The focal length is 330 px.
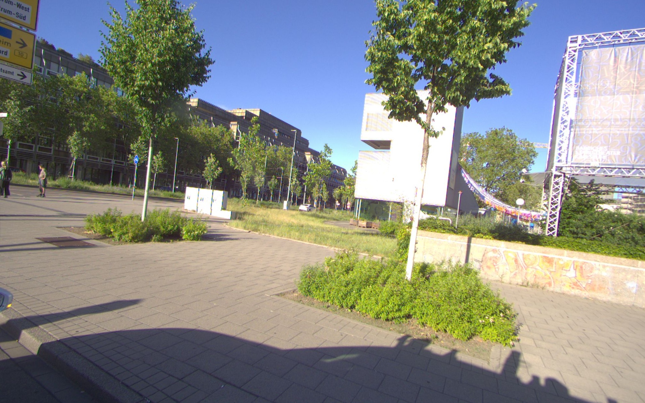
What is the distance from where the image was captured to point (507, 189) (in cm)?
6620

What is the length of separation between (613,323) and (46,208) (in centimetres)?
1726

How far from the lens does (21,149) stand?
52255mm

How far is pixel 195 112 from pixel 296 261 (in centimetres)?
511

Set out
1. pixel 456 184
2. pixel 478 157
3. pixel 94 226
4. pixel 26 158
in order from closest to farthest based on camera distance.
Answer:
pixel 94 226 < pixel 456 184 < pixel 26 158 < pixel 478 157

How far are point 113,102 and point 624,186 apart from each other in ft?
199

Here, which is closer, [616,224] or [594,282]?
[594,282]

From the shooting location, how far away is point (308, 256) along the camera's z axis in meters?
8.21

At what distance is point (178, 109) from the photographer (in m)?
8.94

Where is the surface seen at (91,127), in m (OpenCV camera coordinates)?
(-35.61, -12.25, 50.80)

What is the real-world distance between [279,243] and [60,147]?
68947 millimetres

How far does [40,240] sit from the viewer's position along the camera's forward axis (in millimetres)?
6737

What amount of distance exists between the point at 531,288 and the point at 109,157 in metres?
75.6

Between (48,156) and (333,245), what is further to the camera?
(48,156)

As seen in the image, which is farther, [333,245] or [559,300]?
[333,245]

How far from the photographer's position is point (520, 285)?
772 cm

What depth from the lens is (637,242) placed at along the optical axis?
1217 centimetres

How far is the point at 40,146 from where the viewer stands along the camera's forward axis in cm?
5436

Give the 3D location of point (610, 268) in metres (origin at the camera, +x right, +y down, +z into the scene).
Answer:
(6.01, 1.18, 6.95)

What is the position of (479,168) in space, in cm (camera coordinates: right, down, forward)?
(3201, -837, 6830)

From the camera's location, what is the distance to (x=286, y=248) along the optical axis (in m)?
9.18

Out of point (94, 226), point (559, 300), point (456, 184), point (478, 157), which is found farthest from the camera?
point (478, 157)

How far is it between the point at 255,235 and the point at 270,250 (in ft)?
9.99
